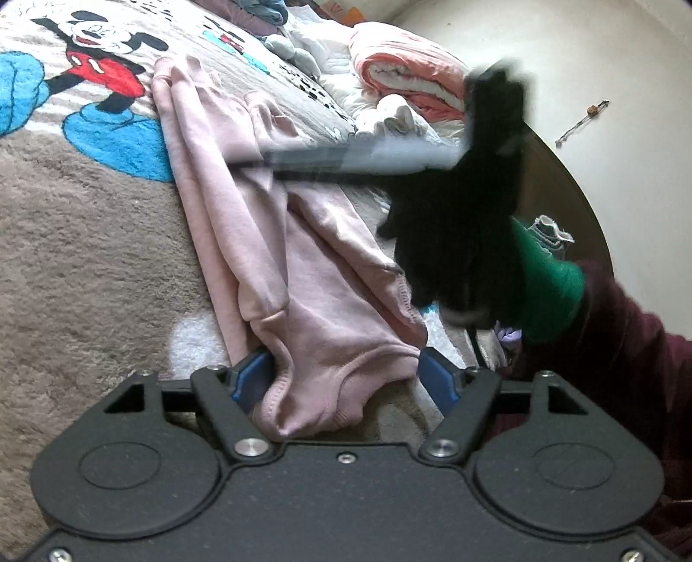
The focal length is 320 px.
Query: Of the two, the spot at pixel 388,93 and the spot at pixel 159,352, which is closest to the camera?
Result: spot at pixel 159,352
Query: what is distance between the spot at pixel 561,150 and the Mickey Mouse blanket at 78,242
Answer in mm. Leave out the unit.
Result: 1579
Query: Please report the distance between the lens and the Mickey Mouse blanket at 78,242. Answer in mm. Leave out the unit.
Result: 101
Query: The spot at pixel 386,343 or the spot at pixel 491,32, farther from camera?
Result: spot at pixel 491,32
